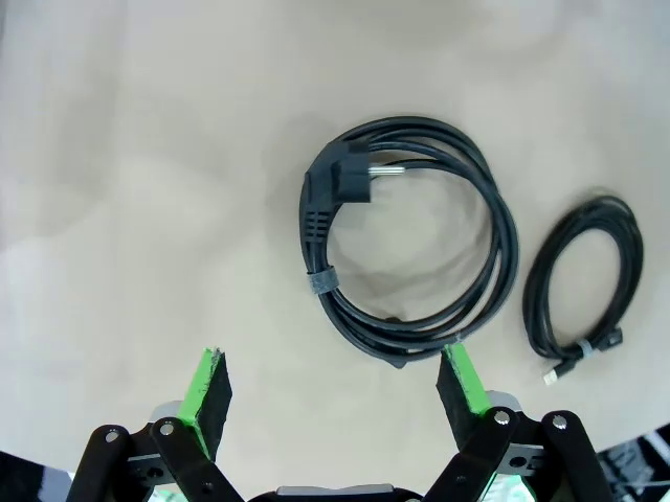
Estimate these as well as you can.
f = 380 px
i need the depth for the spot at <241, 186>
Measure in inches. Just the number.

9.3

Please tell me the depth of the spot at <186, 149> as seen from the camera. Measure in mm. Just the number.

225

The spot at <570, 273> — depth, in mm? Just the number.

289

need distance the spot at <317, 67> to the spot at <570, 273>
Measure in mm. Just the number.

264

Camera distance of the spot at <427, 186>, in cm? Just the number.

25.1

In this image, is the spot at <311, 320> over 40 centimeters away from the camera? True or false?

False.

